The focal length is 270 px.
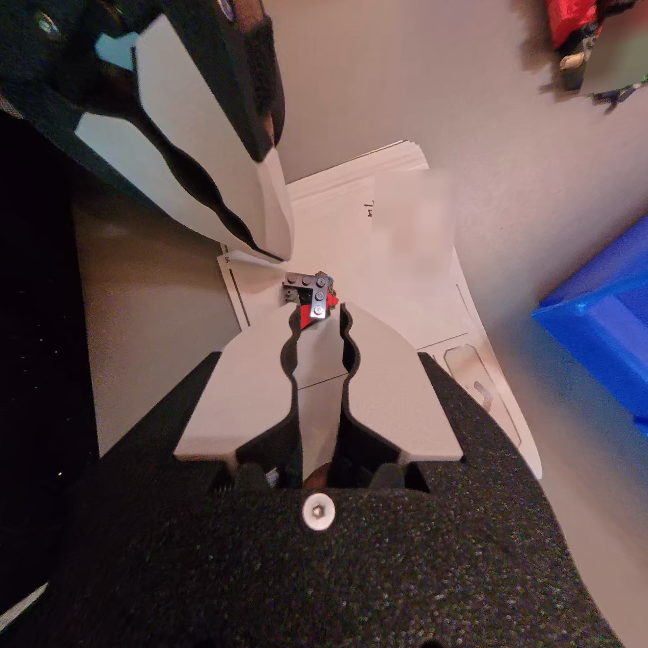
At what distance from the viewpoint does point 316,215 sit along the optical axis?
166mm

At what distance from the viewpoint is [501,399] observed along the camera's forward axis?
0.138 metres

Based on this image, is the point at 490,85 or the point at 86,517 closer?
the point at 86,517

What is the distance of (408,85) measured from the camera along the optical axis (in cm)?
16.5

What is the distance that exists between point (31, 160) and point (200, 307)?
0.432 ft

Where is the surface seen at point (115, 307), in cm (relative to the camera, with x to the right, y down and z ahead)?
(-13.5, -1.0, 17.7)

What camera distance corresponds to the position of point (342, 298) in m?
0.161

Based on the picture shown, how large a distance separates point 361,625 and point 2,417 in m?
0.190

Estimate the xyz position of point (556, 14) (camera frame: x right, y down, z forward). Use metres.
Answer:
(0.122, -0.163, 0.143)

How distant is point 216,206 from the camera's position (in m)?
0.121

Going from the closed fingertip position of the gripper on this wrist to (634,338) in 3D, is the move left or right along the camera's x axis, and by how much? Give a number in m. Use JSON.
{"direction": "right", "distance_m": 0.115}

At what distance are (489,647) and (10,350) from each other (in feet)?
0.693

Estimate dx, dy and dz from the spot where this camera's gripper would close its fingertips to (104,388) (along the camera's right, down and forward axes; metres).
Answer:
(-0.139, 0.051, 0.031)

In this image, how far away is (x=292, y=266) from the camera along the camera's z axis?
166 mm

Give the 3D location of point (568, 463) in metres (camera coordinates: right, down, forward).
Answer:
(0.130, 0.074, 0.144)

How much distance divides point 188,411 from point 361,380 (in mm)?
49

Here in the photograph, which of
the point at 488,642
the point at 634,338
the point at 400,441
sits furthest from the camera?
the point at 634,338

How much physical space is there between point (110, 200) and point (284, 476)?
0.209 meters

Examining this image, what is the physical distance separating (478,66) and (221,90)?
16.6 centimetres

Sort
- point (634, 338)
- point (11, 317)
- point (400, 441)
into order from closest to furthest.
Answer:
1. point (400, 441)
2. point (634, 338)
3. point (11, 317)

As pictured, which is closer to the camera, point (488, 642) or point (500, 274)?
point (488, 642)

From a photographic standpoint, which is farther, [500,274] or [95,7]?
[500,274]

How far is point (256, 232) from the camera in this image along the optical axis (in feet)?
0.409

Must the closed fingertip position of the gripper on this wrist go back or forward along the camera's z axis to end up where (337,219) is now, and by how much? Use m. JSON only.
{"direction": "forward", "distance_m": 0.021}

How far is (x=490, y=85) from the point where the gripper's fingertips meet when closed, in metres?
0.165

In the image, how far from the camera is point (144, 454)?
6.3 cm

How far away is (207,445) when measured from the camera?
0.065m
